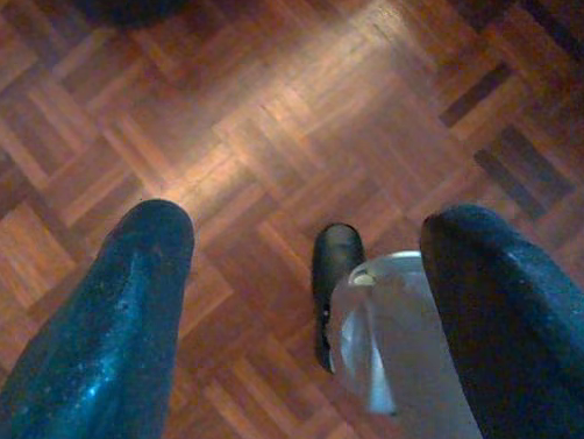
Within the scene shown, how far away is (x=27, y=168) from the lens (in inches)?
25.61

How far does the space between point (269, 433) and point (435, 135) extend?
0.471 metres

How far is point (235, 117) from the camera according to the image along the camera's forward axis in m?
0.651

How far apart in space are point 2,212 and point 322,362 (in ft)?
1.630

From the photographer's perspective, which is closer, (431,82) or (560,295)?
(560,295)

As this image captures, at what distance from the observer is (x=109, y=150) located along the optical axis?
0.652 meters

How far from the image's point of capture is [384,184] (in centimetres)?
65.3

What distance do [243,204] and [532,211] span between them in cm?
40.0

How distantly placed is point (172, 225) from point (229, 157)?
57.5cm

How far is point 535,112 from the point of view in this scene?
65.7cm

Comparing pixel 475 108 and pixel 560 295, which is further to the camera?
pixel 475 108

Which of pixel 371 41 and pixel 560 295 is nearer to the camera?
pixel 560 295

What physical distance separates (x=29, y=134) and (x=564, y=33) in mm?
778

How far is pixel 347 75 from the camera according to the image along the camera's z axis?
0.654m

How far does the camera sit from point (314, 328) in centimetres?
65.0

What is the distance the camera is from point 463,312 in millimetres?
87

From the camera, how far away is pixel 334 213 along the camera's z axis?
0.652 meters

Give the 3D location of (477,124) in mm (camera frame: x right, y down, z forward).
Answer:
(259, -134, 656)

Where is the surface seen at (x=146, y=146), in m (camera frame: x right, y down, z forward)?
(-0.208, -0.104, 0.651)

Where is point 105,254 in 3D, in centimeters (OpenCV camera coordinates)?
(-2.9, 0.6, 7.3)

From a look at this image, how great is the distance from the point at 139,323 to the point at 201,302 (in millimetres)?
602
